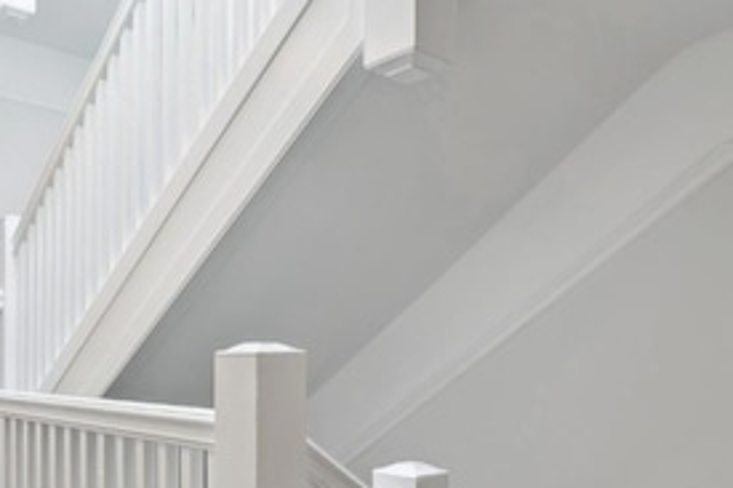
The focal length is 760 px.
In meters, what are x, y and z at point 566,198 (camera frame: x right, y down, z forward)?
(0.60, -0.12, 2.48)

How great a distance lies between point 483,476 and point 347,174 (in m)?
1.16

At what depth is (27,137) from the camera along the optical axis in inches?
165

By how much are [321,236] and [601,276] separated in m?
0.86

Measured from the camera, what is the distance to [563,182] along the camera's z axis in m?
2.49

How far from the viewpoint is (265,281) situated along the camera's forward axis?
2450 millimetres

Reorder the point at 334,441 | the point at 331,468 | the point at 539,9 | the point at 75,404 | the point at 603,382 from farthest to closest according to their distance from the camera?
1. the point at 334,441
2. the point at 603,382
3. the point at 539,9
4. the point at 75,404
5. the point at 331,468

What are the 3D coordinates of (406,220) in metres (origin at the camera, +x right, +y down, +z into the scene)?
(0.11, -0.06, 2.43)

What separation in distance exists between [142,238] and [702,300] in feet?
5.33

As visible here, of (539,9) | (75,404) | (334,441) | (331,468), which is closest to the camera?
(331,468)

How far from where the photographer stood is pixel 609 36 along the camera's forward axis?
212 cm

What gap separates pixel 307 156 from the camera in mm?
2067

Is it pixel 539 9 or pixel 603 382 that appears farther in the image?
pixel 603 382

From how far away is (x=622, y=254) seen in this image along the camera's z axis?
2.37 metres

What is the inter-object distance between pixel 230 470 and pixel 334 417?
1896 mm

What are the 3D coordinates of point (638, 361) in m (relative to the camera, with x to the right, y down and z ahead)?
(0.78, 0.36, 2.29)

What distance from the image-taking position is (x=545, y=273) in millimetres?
2502

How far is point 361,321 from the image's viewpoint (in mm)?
2809

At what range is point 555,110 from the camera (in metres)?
2.31

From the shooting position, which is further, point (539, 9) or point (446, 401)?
point (446, 401)

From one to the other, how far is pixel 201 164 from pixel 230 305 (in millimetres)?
544

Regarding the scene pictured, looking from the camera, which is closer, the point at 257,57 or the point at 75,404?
the point at 75,404

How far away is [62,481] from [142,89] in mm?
1279
